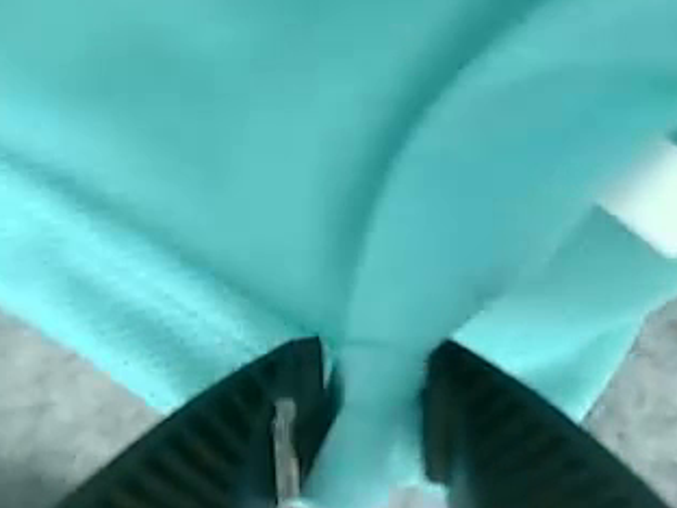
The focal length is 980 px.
**In three-dimensional space, how far apart are the point at (189, 5) and the point at (487, 370)?**
About 2.4 inches

**Distance from the point at (70, 461) to the point at (174, 64)?**
About 3.1 inches

**how far away is the point at (231, 242) from the camera in this shot**
About 5.6 inches

**i need the depth for the point at (487, 370)**
About 4.9 inches

**What depth does the camera see the point at (70, 461) at?**
About 6.9 inches

